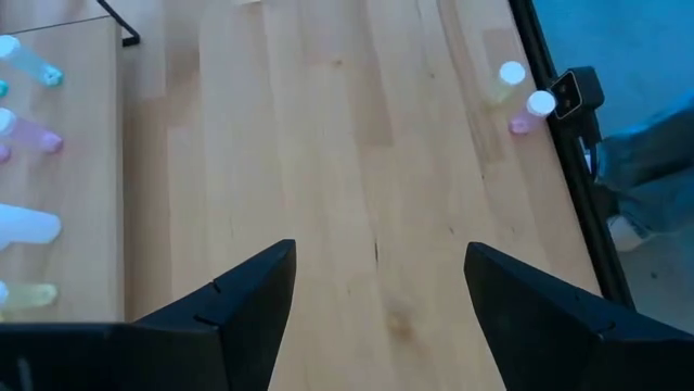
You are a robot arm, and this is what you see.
Reading the photo row by row from the bottom, which of the yellowish bottle at (23, 297) or the white cap at (540, 104) would you reach first?
Answer: the yellowish bottle
If the camera panned left, would the yellowish bottle at (23, 297)'s distance from the centre of the view grow?
Answer: no
Which way should the camera turn, right or left, for the yellowish bottle at (23, 297) to still be visible after whatever is at the centre of the current view has left the frame?
Answer: left
